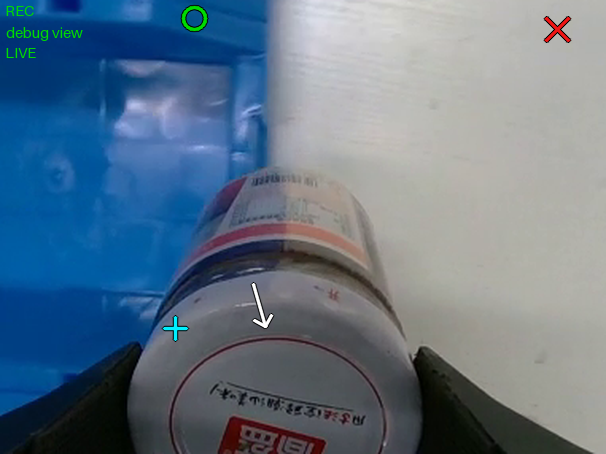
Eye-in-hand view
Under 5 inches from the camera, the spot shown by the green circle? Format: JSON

{"value": false}

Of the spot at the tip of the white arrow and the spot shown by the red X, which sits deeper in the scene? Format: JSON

{"value": "spot shown by the red X"}

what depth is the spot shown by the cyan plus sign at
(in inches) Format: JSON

{"value_in": 4.8}

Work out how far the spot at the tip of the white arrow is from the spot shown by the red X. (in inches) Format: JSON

{"value_in": 10.9}

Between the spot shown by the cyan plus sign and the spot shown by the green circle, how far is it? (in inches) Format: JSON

{"value_in": 6.0}

